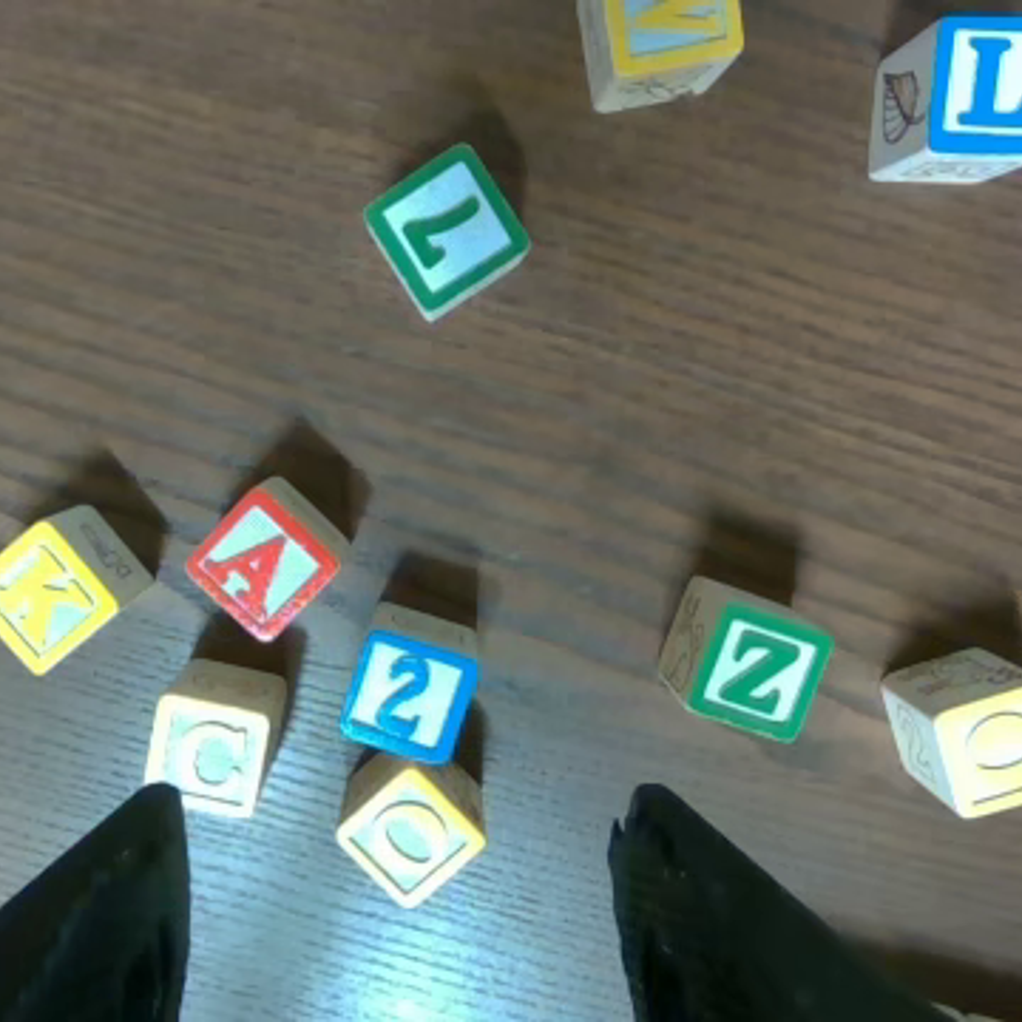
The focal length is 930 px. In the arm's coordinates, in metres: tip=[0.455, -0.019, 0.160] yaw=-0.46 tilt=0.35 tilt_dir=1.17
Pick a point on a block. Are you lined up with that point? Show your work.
Block: at (969, 97)
Going straight down, the gripper lands at: (401, 568)
Offset right in the picture ≈ 0.128 m
Offset up in the picture ≈ 0.117 m
Picture right, in the arm's axes = (cos(yaw), sin(yaw)) = (cos(-0.46), sin(-0.46)) = (0.896, -0.444)
Picture up, in the arm's axes = (-sin(yaw), cos(yaw)) = (0.444, 0.896)
Move = offset right × picture right + offset up × picture up = 0.128 × (0.896, -0.444) + 0.117 × (0.444, 0.896) = (0.167, 0.048) m
Goal = tip + move = (0.455, -0.019) + (0.167, 0.048) = (0.622, 0.029) m
Length of the move = √(0.167² + 0.048²) = 0.174 m
Lined up (within 0.02 m)? 0.174 ≥ 0.02, so no
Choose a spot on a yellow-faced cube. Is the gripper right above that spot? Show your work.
Yellow-faced cube: at (415, 824)
Going straight down, the gripper lands at: (401, 568)
Offset right in the picture ≈ 0.005 m
Offset up in the picture ≈ -0.062 m
Picture right, in the arm's axes = (cos(yaw), sin(yaw)) = (cos(-0.46), sin(-0.46)) = (0.896, -0.444)
Picture up, in the arm's axes = (-sin(yaw), cos(yaw)) = (0.444, 0.896)
Move = offset right × picture right + offset up × picture up = 0.005 × (0.896, -0.444) + (-0.062) × (0.444, 0.896) = (-0.023, -0.058) m
Goal = tip + move = (0.455, -0.019) + (-0.023, -0.058) = (0.432, -0.077) m
Length of the move = √((-0.023)² + (-0.058)²) = 0.062 m
Lined up (within 0.02 m)? 0.062 ≥ 0.02, so no
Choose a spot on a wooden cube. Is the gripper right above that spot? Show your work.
Wooden cube: at (969, 708)
Going straight down, the gripper lands at: (401, 568)
Offset right in the picture ≈ 0.143 m
Offset up in the picture ≈ -0.027 m
Picture right, in the arm's axes = (cos(yaw), sin(yaw)) = (cos(-0.46), sin(-0.46)) = (0.896, -0.444)
Picture up, in the arm's axes = (-sin(yaw), cos(yaw)) = (0.444, 0.896)
Move = offset right × picture right + offset up × picture up = 0.143 × (0.896, -0.444) + (-0.027) × (0.444, 0.896) = (0.116, -0.088) m
Goal = tip + move = (0.455, -0.019) + (0.116, -0.088) = (0.571, -0.107) m
Length of the move = √(0.116² + (-0.088)²) = 0.146 m
Lined up (within 0.02 m)? 0.146 ≥ 0.02, so no
